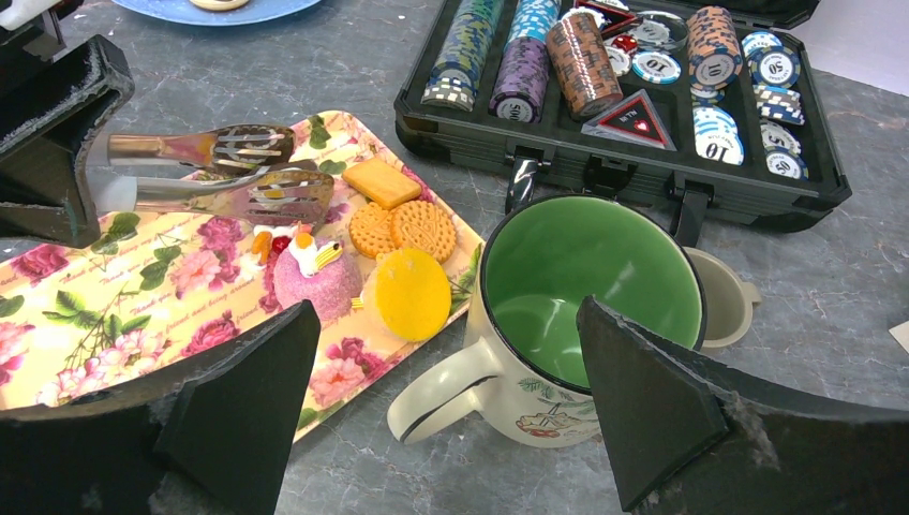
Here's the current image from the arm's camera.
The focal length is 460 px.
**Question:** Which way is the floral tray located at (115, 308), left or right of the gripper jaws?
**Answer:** left

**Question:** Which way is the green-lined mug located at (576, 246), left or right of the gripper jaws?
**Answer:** right

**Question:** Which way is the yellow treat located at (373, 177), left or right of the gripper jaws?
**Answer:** left

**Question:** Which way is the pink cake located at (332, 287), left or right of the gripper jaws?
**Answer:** left

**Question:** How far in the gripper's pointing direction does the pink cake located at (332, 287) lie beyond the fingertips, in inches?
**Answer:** about 3.3 in

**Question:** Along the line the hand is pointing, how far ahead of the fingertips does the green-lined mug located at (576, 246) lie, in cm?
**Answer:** about 8.7 cm

